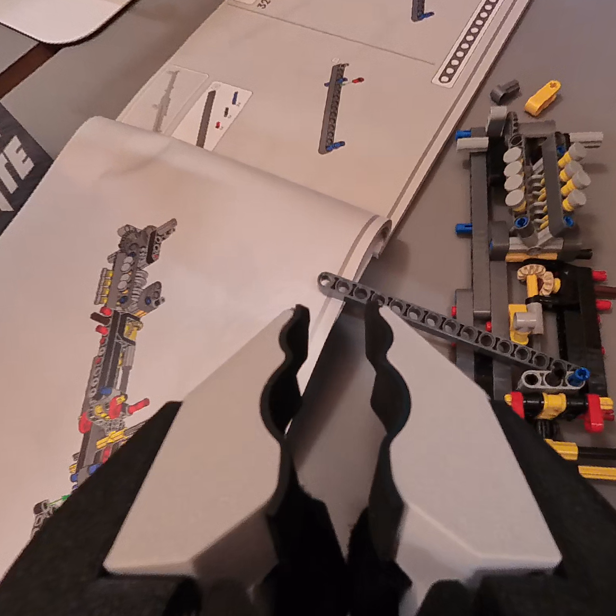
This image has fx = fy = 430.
how far away is the yellow connector located at (543, 96) from the camera in this shot
25.5 cm

depth of the instruction booklet located at (219, 210)
23.4 cm

Which of the spot at pixel (417, 23) and the blue pin located at (579, 372) is at the front, depth-wise?
the blue pin located at (579, 372)

What's the depth of the half-built chassis located at (533, 281) in this frame?
19.9 cm

Of the spot at pixel (50, 543) and the spot at pixel (356, 525), which lies nearer to the camera?
the spot at pixel (50, 543)

In this image, which is closer: the long grey beam located at (450, 328) or the spot at pixel (606, 144)?
the long grey beam located at (450, 328)

Which is further into the scene, the spot at pixel (561, 512) or the spot at pixel (43, 266)?
the spot at pixel (43, 266)

What distance separates the yellow connector located at (543, 96) from the half-built chassis located at (533, 281)?
12.6 cm

